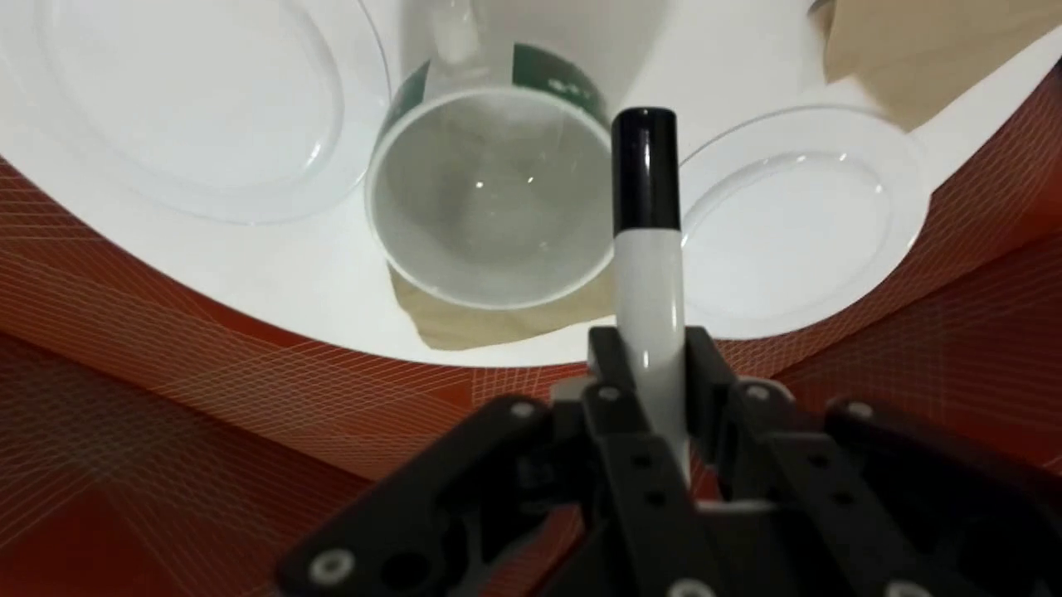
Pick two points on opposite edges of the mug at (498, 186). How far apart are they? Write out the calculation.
Real size ~ 12.3 cm
Edges: (452, 302), (552, 52)
Apparent size = sqrt((552 - 452)**2 + (302 - 52)**2) = 269 px
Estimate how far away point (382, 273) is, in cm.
40.4
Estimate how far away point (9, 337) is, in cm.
78.6
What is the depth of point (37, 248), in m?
0.69
